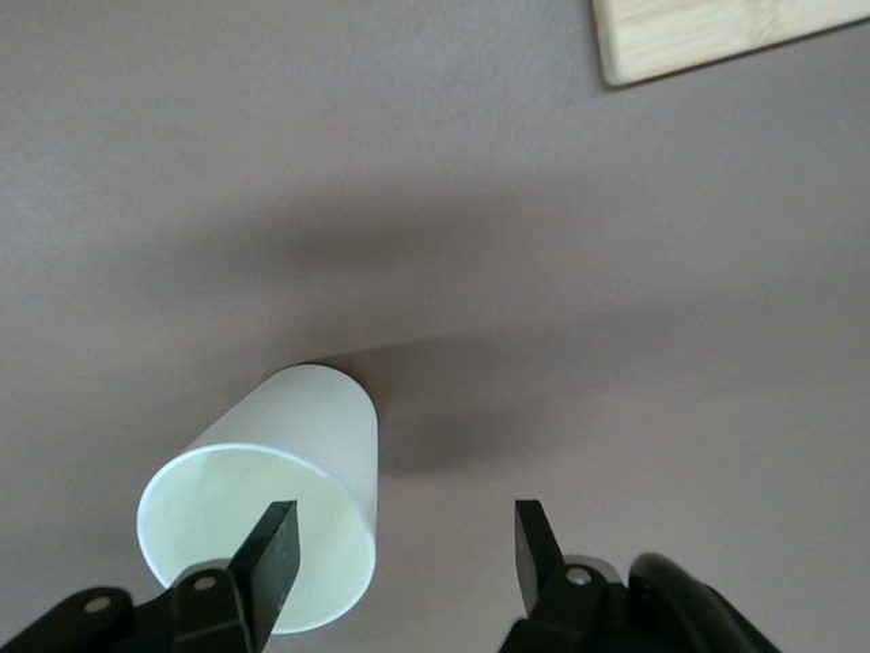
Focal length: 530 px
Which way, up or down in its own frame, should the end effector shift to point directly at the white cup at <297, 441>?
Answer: up
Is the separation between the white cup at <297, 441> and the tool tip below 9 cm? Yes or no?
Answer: yes
